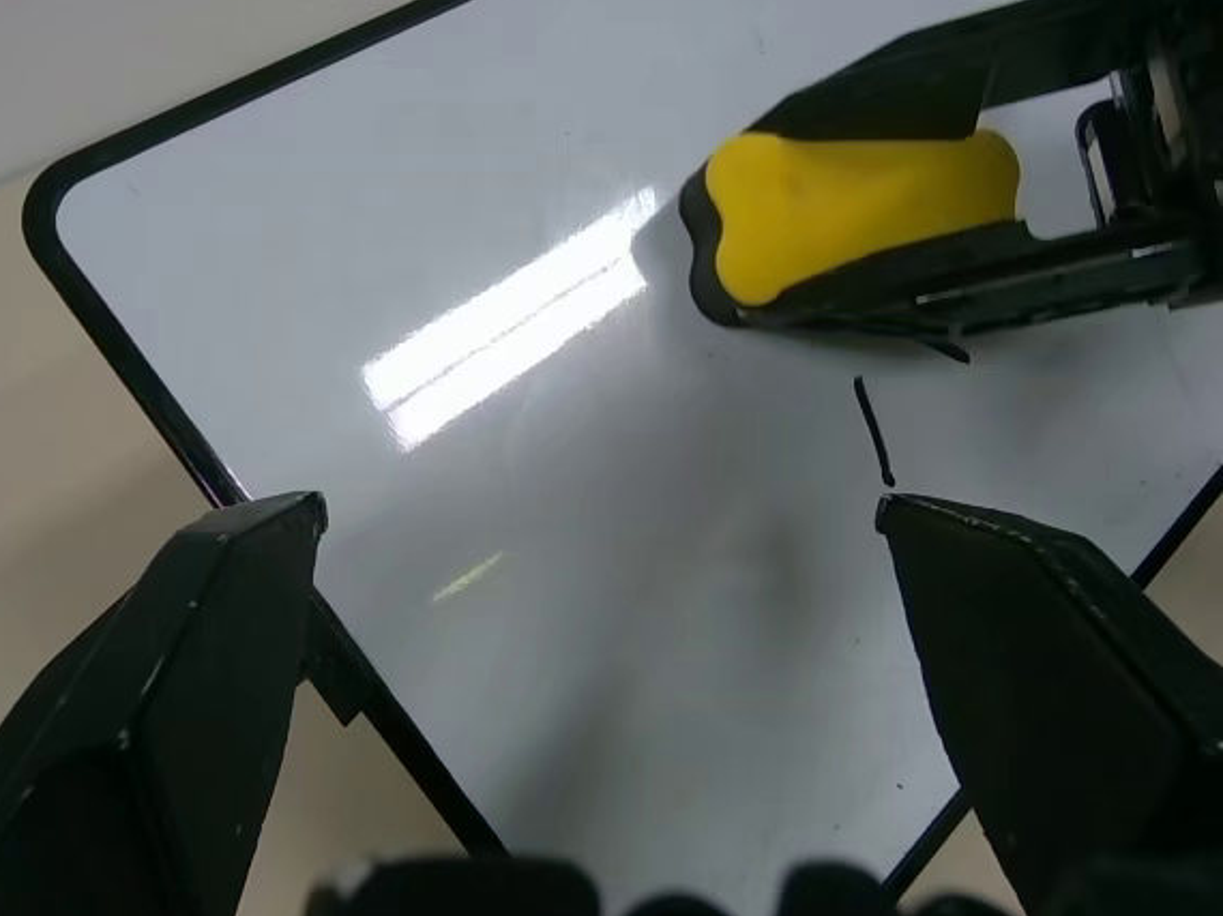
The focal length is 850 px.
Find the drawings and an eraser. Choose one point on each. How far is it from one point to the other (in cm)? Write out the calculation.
Drawings: pixel (876, 430), depth ~ 15.9 cm
Eraser: pixel (859, 211), depth ~ 15.3 cm
Gap in the image plane ~ 4.0 cm
Depth gap = 15.9 - 15.3 = 0.6 cm
Distance = sqrt(gap in the image plane**2 + depth gap**2) = sqrt(4.0**2 + 0.6**2) = 4.0 cm
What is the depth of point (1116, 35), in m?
0.147
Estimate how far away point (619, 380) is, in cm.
15.0
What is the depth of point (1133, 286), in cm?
14.1
